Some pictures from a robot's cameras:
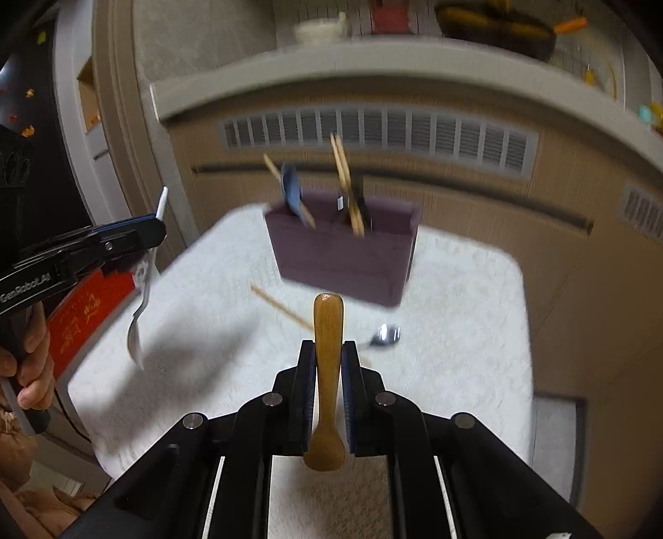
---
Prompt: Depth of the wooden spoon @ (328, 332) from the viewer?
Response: 10.8 centimeters

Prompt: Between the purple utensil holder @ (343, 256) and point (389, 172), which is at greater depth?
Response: Point (389, 172)

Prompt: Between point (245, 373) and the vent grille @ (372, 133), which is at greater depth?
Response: The vent grille @ (372, 133)

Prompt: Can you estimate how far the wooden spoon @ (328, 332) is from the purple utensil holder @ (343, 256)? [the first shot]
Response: 19.6 centimeters

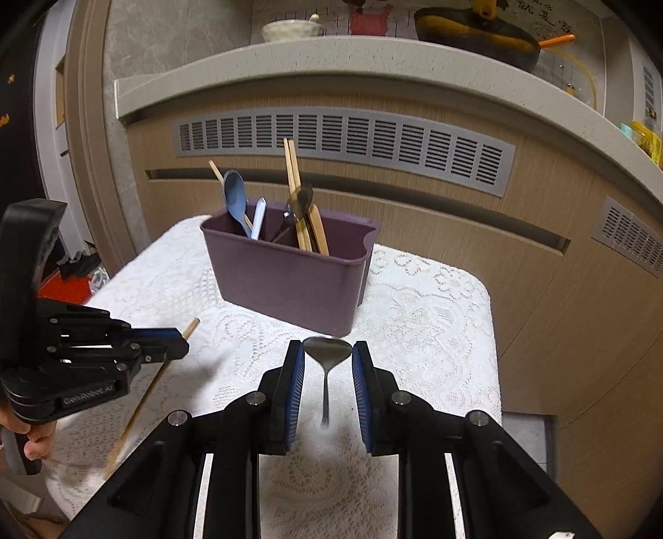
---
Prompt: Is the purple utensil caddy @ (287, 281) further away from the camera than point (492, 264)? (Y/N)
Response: N

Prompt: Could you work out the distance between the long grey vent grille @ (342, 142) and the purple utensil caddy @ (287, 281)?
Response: 22.5 centimeters

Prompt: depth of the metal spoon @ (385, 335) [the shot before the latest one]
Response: 30.8 centimeters

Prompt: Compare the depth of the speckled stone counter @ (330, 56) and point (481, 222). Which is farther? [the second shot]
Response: Point (481, 222)

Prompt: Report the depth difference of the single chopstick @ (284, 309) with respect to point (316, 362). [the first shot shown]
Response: 24.2 centimeters

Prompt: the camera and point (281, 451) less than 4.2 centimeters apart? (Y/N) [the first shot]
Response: N

